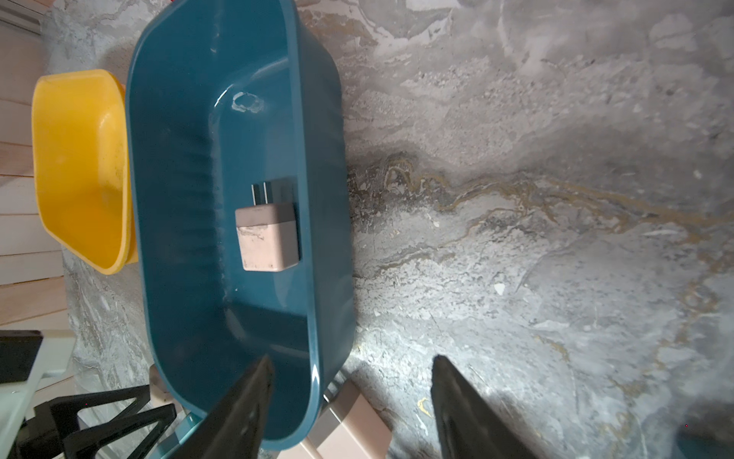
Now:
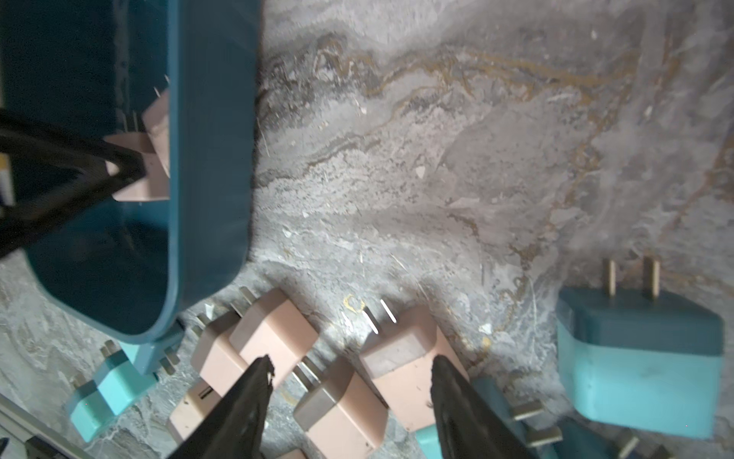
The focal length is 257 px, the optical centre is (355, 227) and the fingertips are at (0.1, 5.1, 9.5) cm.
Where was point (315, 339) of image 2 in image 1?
[390, 439]
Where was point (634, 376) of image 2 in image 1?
out of view
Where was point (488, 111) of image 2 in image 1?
[574, 239]
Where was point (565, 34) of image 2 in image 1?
[662, 171]
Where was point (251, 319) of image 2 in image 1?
[330, 418]
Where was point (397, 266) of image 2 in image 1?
[476, 378]
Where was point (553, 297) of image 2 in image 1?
[668, 442]
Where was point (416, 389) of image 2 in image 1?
out of view
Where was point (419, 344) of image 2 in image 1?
out of view
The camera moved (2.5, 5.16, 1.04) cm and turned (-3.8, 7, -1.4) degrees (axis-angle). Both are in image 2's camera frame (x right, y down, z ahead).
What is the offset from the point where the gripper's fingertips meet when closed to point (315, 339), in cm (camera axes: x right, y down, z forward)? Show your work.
Same point in image 1: (390, 439)
Lens distortion: small, but non-square pixels can throw off triangulation
Depth: about 17.0 cm
Right of the camera: about -2.6 cm
Down from the camera: about 6.9 cm
From the fingertips = (right, down, depth) - fingertips = (-2.6, 6.9, 17.0) - (0.1, 5.1, 9.5) = (-2.7, 1.8, 7.5) cm
Between the fingers? no
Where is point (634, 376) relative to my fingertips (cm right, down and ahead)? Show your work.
Same point in image 1: out of view, so can't triangulate
Depth: about 9.7 cm
Right of the camera: about 10.6 cm
Down from the camera: about 5.3 cm
From the fingertips = (right, down, depth) - fingertips = (10.6, 5.3, 9.7) - (0.1, 5.1, 9.5) = (10.5, 0.2, 0.2) cm
Between the fingers? no
